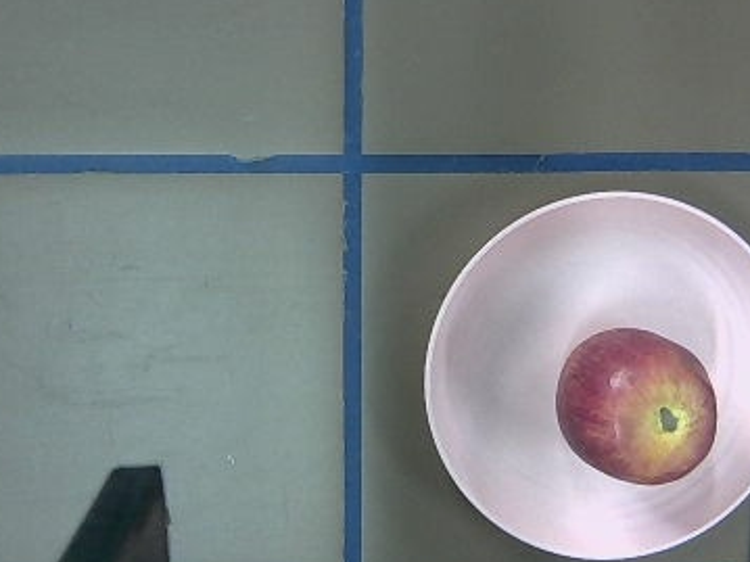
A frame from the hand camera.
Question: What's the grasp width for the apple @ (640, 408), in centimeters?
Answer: I'd estimate 7.6 centimeters.

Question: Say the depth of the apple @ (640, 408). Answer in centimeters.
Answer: Depth: 46.5 centimeters.

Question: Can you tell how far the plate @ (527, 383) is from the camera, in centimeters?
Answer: That's 52.9 centimeters.

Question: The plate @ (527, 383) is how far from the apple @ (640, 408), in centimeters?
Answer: approx 7.8 centimeters

